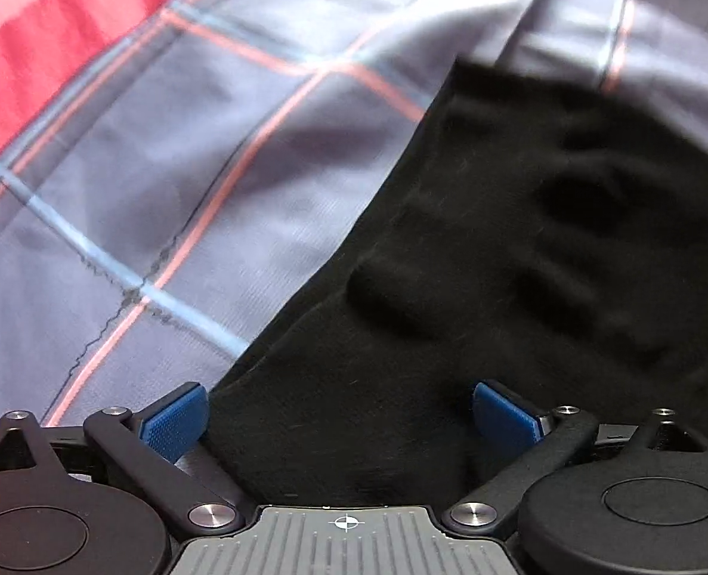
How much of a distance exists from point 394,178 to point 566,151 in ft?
0.32

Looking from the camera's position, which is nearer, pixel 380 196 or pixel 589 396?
pixel 589 396

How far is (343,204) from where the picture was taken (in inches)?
8.51

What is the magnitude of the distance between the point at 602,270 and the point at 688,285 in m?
0.06

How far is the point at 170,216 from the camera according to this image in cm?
21.3

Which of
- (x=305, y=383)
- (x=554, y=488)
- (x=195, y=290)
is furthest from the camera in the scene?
(x=195, y=290)

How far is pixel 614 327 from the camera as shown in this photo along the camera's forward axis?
0.18 m

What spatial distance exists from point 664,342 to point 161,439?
0.21 m

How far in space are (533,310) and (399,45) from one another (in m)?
0.18

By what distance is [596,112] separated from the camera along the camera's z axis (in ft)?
0.74

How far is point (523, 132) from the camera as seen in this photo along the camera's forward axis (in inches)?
8.68

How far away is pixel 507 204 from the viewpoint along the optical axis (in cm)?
20.4

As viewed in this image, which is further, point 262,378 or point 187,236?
point 187,236

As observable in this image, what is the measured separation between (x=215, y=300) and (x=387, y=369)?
3.33 inches

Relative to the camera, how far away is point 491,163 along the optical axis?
213 mm

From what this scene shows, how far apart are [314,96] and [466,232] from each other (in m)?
0.11

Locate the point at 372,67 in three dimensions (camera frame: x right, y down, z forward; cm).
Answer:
(1.1, -12.8, 23.8)

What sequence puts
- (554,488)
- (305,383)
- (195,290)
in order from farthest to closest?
(195,290), (305,383), (554,488)

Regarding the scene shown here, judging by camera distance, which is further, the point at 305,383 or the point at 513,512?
the point at 305,383

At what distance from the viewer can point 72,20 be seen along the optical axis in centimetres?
25.3

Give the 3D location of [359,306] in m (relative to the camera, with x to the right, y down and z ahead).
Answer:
(0.002, 0.008, 0.179)

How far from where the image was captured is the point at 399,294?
179 mm

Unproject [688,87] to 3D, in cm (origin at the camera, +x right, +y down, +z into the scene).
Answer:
(24.9, -14.5, 23.7)
